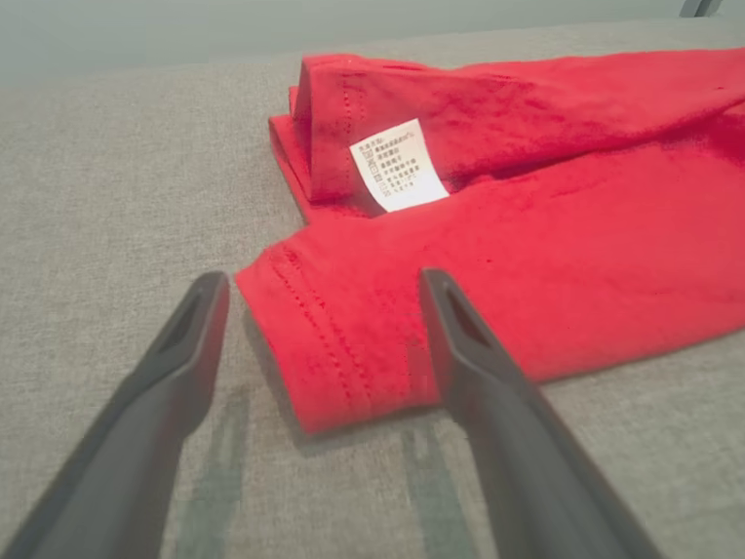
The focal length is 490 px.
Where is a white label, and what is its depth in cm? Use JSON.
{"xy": [392, 155], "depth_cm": 16.5}
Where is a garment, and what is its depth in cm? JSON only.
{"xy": [647, 220], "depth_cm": 15.7}
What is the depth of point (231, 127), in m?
0.235
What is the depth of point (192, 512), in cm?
11.4
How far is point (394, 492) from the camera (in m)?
0.115
